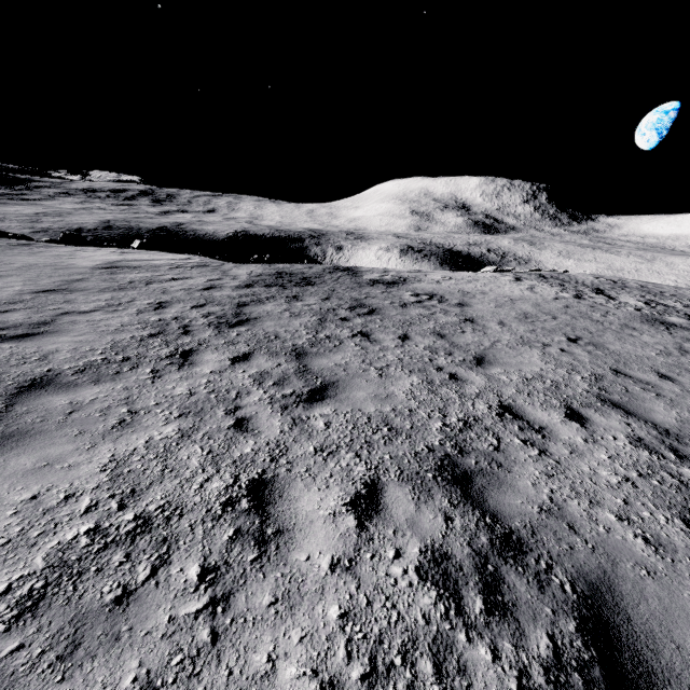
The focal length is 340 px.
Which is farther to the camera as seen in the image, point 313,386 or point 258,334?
point 258,334

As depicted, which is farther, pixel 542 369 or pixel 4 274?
pixel 4 274

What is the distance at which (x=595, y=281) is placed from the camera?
23969mm

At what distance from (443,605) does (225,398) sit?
3.81 m

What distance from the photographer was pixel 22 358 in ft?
18.5

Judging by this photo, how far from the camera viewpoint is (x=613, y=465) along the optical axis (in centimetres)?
436

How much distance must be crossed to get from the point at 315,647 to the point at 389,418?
10.0ft

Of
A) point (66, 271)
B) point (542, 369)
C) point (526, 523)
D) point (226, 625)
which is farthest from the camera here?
point (66, 271)

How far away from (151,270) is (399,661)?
614 inches

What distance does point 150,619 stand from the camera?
7.18 feet

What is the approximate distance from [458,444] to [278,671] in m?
3.20

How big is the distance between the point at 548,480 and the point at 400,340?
4.94 meters

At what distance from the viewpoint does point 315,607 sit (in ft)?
7.65

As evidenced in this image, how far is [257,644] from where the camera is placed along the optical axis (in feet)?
6.89

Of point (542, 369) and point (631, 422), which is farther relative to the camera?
point (542, 369)

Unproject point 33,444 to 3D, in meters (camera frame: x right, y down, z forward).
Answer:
(-3.35, 1.07, 3.72)

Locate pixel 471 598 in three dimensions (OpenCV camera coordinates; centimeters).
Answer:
(92, 184, 249)

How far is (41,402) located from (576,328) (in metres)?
13.3

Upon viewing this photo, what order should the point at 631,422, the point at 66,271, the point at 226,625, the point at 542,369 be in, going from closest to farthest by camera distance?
1. the point at 226,625
2. the point at 631,422
3. the point at 542,369
4. the point at 66,271

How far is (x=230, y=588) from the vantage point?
7.93ft

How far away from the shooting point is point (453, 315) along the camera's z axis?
37.4 feet

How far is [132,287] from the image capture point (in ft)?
36.9

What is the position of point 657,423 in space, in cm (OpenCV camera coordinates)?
(500, 125, 553)
